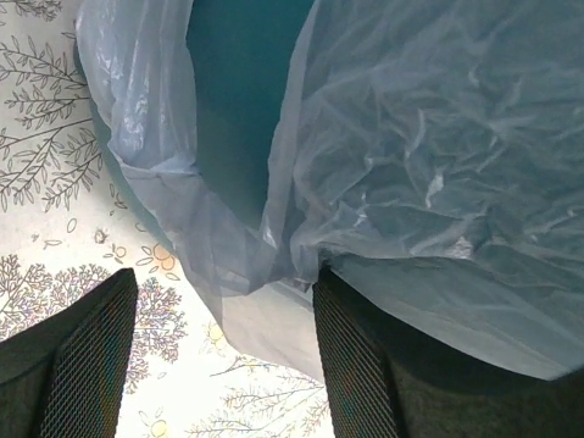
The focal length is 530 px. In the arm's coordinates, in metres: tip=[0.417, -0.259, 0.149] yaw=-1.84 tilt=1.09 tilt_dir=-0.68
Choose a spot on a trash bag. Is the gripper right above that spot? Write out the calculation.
Trash bag: pixel (552, 208)
Spot straight below the gripper: (64, 263)
Error right in the picture ~ 0.011 m
Error up in the picture ~ 0.014 m
Picture right, in the arm's axes = (cos(yaw), sin(yaw)) = (cos(-1.84), sin(-1.84)) = (-0.266, -0.964)
Picture up, in the arm's axes = (-sin(yaw), cos(yaw)) = (0.964, -0.266)
Move = error right * picture right + error up * picture up = 0.011 * (-0.266, -0.964) + 0.014 * (0.964, -0.266) = (0.011, -0.014) m
New position = tip + move = (0.417, -0.259) + (0.011, -0.014) = (0.428, -0.273) m
Length of the move = sqrt(0.011**2 + (-0.014)**2) = 0.018 m
Lined up (within 0.02 m)? 0.018 < 0.02, so yes
